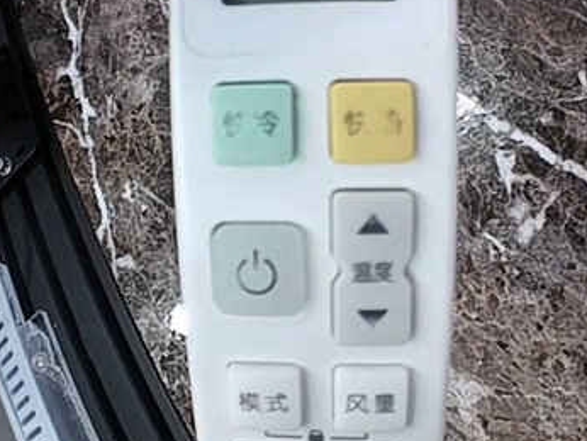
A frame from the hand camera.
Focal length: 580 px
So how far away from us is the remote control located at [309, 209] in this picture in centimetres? approx. 6.7 cm
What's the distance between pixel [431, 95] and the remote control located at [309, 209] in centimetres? approx. 1.9 cm
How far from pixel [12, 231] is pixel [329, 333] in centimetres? approx. 36.0 cm
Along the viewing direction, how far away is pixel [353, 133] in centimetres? approx. 6.5 cm
